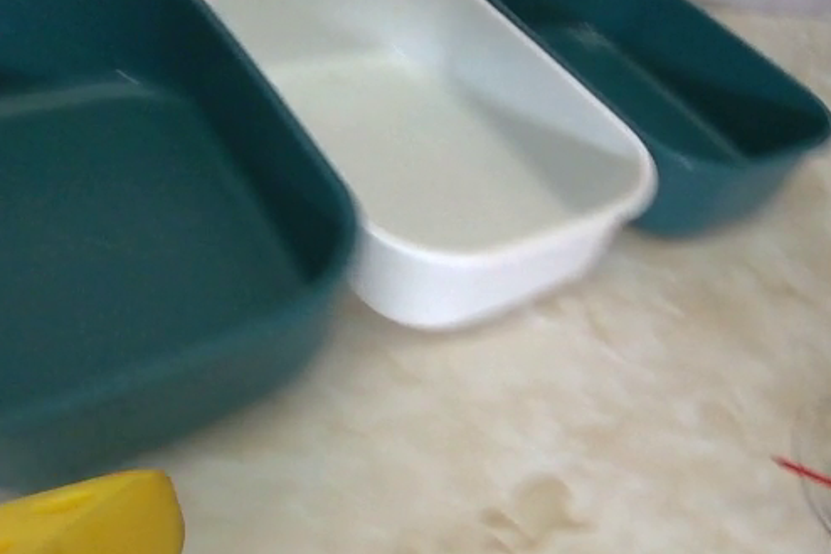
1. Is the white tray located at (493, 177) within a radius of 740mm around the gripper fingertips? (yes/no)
Yes.
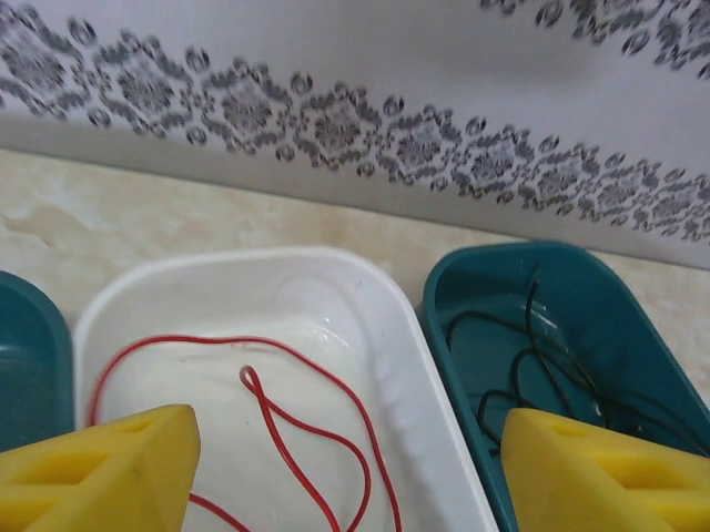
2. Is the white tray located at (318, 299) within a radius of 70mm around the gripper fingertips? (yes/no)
No.
